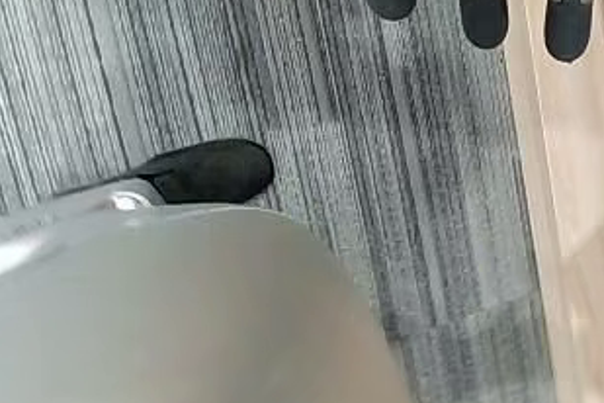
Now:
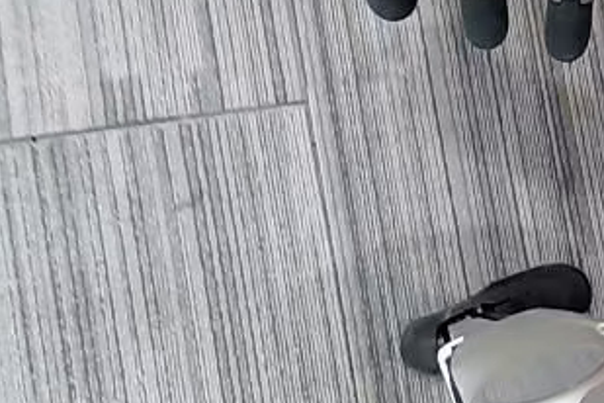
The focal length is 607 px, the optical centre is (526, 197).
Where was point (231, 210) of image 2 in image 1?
out of view
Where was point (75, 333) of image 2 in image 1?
out of view
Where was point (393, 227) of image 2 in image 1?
[24, 91]
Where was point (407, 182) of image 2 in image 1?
[39, 40]
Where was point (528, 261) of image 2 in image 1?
[200, 133]
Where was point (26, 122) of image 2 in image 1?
out of view
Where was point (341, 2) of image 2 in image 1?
out of view
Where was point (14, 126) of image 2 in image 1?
out of view
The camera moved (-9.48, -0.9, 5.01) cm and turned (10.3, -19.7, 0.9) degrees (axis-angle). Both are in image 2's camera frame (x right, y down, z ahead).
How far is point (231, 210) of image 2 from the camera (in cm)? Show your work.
Match in image 1: out of view, so can't triangulate
Depth: about 54.2 cm
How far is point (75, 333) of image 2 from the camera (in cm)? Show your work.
Match in image 1: out of view, so can't triangulate
Depth: about 51.1 cm
